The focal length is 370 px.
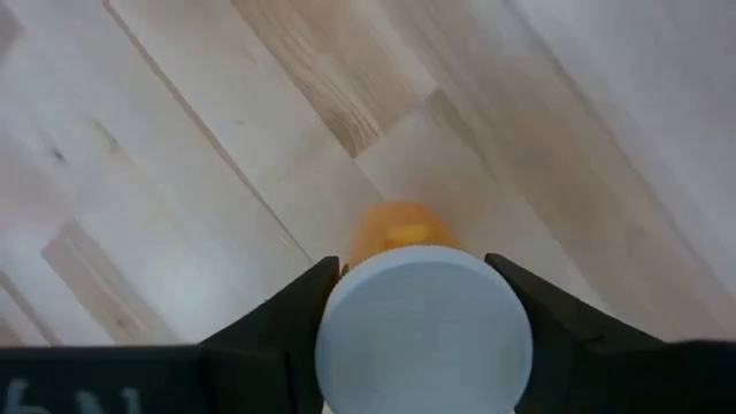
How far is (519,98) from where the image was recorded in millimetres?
132

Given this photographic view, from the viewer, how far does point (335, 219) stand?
160 millimetres

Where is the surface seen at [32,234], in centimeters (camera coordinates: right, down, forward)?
(-18.9, 1.4, 20.6)

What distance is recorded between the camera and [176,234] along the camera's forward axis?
0.182 meters

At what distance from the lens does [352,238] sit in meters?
0.159

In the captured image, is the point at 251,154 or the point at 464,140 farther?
the point at 251,154

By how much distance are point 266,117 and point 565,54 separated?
0.379ft

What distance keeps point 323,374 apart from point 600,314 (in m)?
0.053

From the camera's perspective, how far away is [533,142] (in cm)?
13.5

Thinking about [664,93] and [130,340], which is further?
[130,340]

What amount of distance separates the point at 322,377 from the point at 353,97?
107mm

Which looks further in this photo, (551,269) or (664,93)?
(551,269)

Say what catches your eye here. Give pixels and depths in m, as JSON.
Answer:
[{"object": "white cap", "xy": [424, 334], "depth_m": 0.069}]

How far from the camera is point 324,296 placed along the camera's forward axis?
0.085 metres

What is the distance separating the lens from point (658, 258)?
134mm

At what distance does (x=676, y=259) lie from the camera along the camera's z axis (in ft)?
0.436

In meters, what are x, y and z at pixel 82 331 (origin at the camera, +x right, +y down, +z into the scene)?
(-0.169, 0.071, 0.214)

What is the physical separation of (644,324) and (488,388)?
108mm
